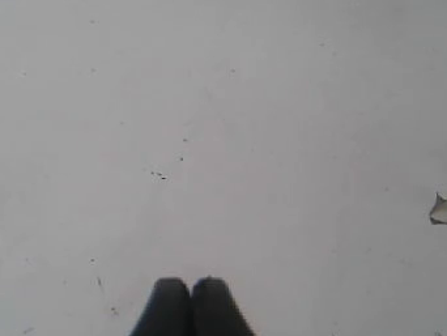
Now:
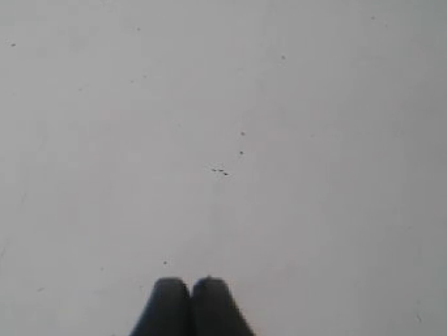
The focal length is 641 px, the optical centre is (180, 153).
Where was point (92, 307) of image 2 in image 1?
[13, 297]
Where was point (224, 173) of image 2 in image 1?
[163, 176]
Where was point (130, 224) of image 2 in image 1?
[62, 216]
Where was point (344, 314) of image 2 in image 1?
[264, 328]
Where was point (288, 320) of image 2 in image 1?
hidden
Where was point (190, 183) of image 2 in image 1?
[128, 183]
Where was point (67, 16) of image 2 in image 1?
out of view
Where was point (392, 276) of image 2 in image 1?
[314, 296]
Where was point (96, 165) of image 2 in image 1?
[33, 153]
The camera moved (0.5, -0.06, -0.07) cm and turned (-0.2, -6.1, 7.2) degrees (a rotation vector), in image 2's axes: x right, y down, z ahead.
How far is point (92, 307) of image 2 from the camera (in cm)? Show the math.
Match in image 1: (13, 297)
Lens distortion: small
Corrected for the turn = (13, 297) rotated by (0.2, 6.1, -7.2) degrees = (103, 307)
Disparity in x = 103 − 92 = 11 px
Pixels from centre = 103 − 180 = -77 px
Depth = (focal length × move right − pixels from centre × move ahead) / disparity = (641 × 0.5 − (-77) × (-0.07)) / 11 = (320.5 − 5.39) / 11 = 315.11 / 11 = 28.6 cm
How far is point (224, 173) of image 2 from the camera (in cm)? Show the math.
Match in image 1: (163, 176)
Lens distortion: small
Corrected for the turn = (163, 176) rotated by (0.2, 6.1, -7.2) degrees = (234, 171)
Disparity in x = 234 − 224 = 10 px
Pixels from centre = 234 − 180 = 54 px
Depth = (focal length × move right − pixels from centre × move ahead) / disparity = (641 × 0.5 − 54 × (-0.07)) / 10 = (320.5 − (-3.78)) / 10 = 324.28 / 10 = 32.4 cm
